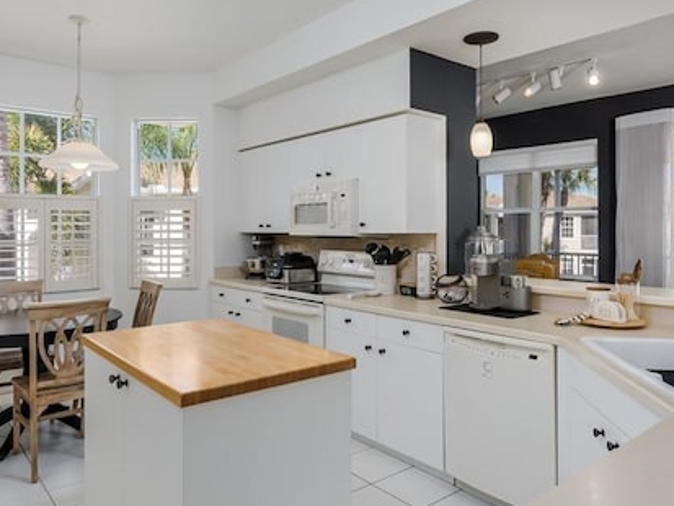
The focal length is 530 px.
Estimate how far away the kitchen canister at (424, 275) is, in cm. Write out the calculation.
Edge pixels: (425, 251), (426, 298)
Real size ~ 32.5 cm
Apparent size = sqrt((426 - 425)**2 + (298 - 251)**2) = 47 px
Distance = focal length * real size / apparent size = 530 * 32.5 / 47 = 366.5 cm
